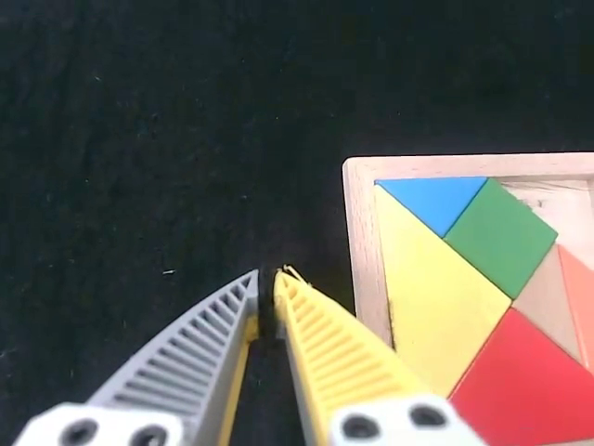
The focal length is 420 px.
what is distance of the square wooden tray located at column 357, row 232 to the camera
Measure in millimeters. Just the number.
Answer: 176
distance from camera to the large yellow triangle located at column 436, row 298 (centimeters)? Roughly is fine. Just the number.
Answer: 17
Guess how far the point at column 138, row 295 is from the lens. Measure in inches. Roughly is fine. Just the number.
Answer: 6
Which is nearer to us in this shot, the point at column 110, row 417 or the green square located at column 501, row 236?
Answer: point at column 110, row 417
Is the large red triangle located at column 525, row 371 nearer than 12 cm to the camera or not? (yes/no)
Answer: no
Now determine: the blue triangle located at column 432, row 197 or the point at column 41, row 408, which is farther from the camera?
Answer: blue triangle located at column 432, row 197
